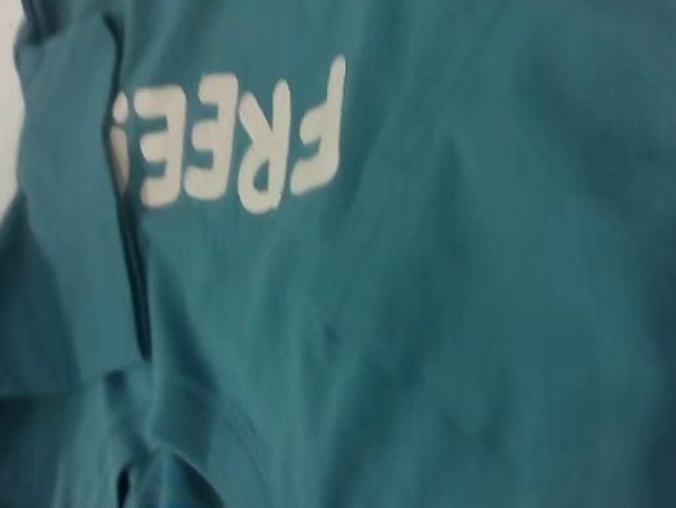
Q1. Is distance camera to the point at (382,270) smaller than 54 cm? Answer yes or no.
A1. Yes

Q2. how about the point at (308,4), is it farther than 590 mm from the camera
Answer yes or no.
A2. No

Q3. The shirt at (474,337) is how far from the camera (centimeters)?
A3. Relative to the camera, the shirt at (474,337) sits at a depth of 23.0 cm.

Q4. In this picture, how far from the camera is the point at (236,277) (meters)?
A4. The camera sees the point at (236,277) at a depth of 0.324 m.

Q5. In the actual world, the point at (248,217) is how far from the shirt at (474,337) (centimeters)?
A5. The distance from the point at (248,217) to the shirt at (474,337) is 12.9 cm.

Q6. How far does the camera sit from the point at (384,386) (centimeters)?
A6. The point at (384,386) sits 25.2 cm from the camera.

